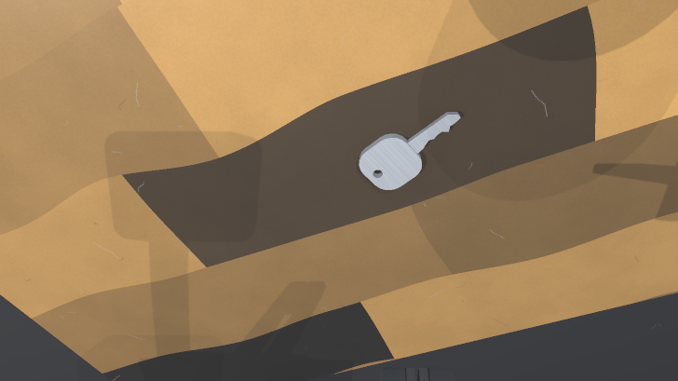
* **the surface at (217, 318) sideways distance from gripper:** left 0.092 meters
* **end effector advance needed to reach the key at (400, 154):** 0.107 meters
* **closer to gripper tips (the surface at (625, 301), the surface at (462, 287)):** the surface at (462, 287)
* **viewer distance to the surface at (217, 318):** 0.278 meters
